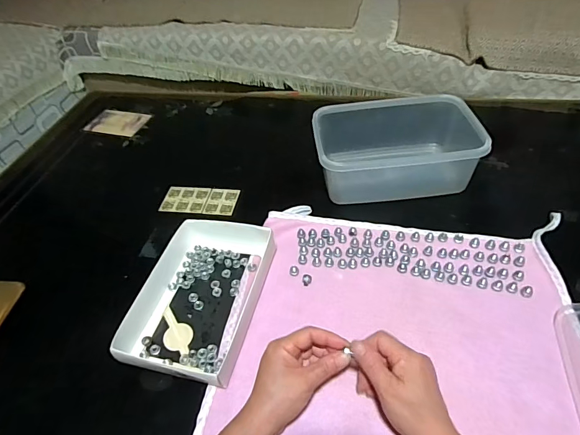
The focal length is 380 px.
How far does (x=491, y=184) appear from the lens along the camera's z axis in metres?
0.614

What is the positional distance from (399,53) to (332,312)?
962 mm

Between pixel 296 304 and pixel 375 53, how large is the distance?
3.146 ft

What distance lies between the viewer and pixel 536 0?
50.27 inches

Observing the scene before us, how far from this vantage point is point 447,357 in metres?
0.415

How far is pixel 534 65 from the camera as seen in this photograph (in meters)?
1.147

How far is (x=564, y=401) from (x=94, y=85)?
1.603 m

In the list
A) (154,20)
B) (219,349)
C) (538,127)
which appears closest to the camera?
(219,349)

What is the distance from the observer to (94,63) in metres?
1.362

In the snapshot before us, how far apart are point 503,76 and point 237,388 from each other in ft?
3.922

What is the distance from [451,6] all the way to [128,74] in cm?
113.1

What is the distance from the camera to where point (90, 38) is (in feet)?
4.298

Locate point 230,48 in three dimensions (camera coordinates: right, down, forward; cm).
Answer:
(-19.1, -54.4, 125.9)

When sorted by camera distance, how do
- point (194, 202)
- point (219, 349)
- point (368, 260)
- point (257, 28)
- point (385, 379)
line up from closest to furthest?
1. point (385, 379)
2. point (219, 349)
3. point (368, 260)
4. point (194, 202)
5. point (257, 28)

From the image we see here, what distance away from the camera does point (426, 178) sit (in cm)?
61.4

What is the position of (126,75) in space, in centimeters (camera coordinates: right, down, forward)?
(-59.5, -51.3, 141.1)

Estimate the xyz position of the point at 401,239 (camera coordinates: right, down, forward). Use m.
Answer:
(0.155, 0.032, 0.532)

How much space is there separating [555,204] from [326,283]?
358 millimetres

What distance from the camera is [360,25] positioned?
1.242 metres

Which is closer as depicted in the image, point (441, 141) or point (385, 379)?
point (385, 379)

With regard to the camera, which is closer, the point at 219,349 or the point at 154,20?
the point at 219,349

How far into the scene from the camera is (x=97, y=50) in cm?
132.6

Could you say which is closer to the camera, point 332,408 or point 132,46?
point 332,408
